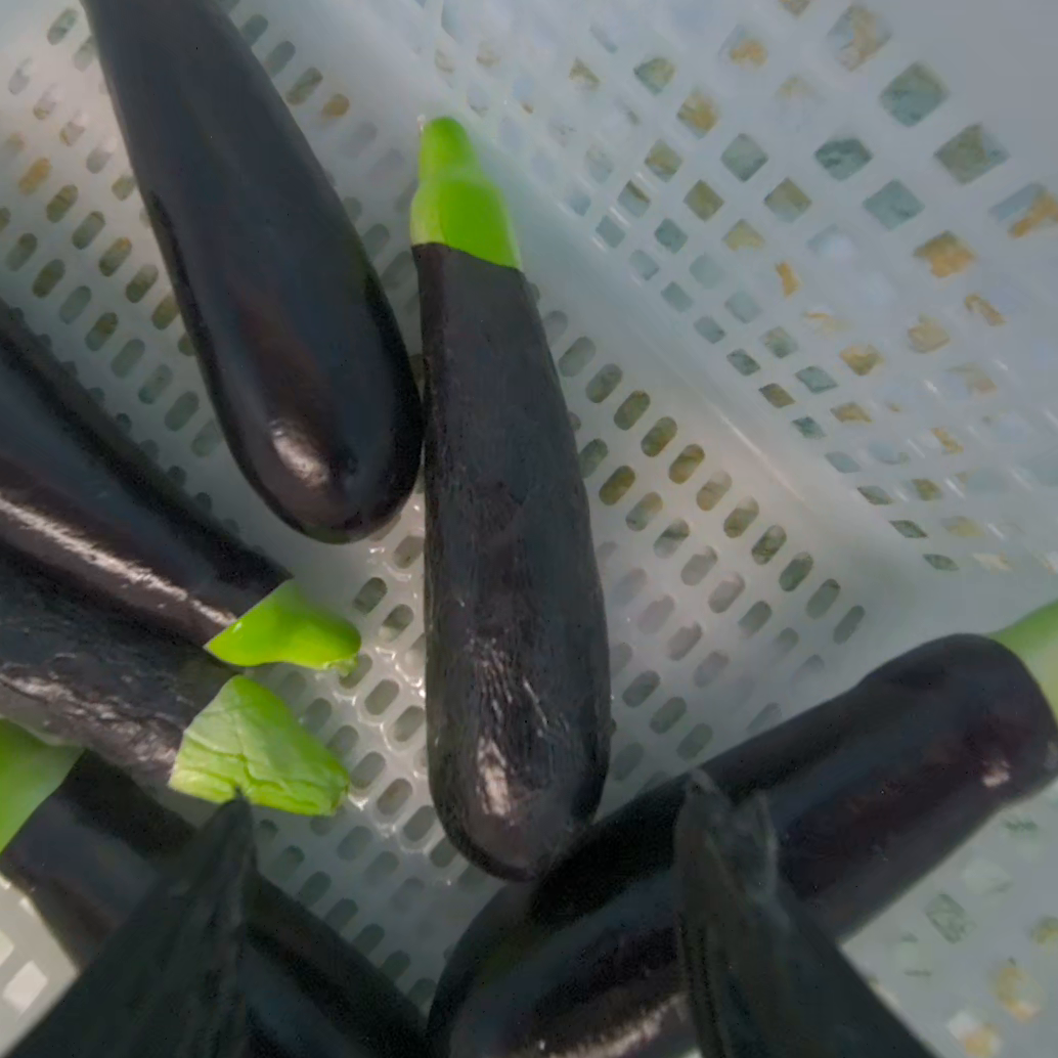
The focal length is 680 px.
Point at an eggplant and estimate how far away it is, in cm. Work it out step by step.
Pixel: (290, 321)
Edge pixels: (152, 229), (324, 171)
Size in pixels = sqrt((324 - 152)**2 + (229 - 171)**2) = 182 px
True size ~ 3.7 cm
Depth = focal length * true size / size in pixels = 680 * 3.7 / 182 = 13.8 cm
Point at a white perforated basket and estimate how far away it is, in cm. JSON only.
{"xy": [958, 266], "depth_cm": 11.0}
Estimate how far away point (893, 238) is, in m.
0.115
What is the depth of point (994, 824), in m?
0.145
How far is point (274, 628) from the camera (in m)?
0.156
